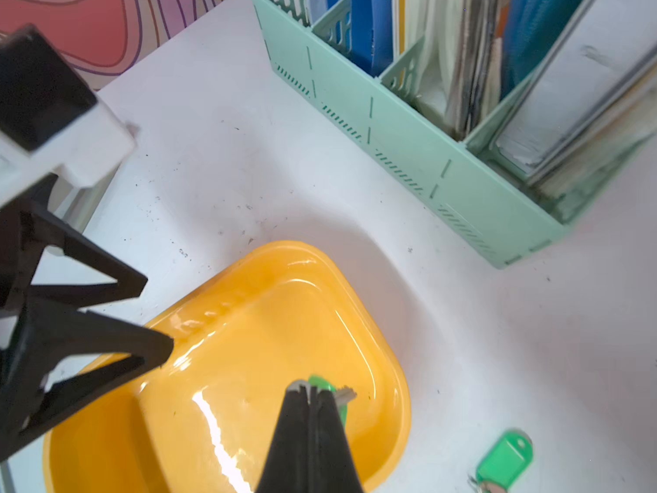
Operator: Looking at this photo, would you say the spot at pixel (107, 200) is nearer to the camera than the spot at pixel (572, 348)? Write 1 for yes and 0 for no.
Robot: 0
Operator: what's the gap in depth from the spot at pixel (18, 171) to the spot at pixel (81, 47)
Robot: Close to 28.8 cm.
Operator: Which sits in front relative to the camera, the spot at pixel (176, 123) or the spot at pixel (242, 405)?
Robot: The nearer one is the spot at pixel (242, 405).
Operator: how far the spot at pixel (242, 405) from the spot at pixel (572, 348)
Robot: Straight line: 27.8 cm.
Operator: Checking: how far is the spot at pixel (572, 292) from my camera right now?
Robot: Maybe 26.0 cm.
Operator: Please determine how far apart the spot at pixel (81, 47) and the spot at pixel (572, 292) are.
Robot: The distance is about 64.0 cm.
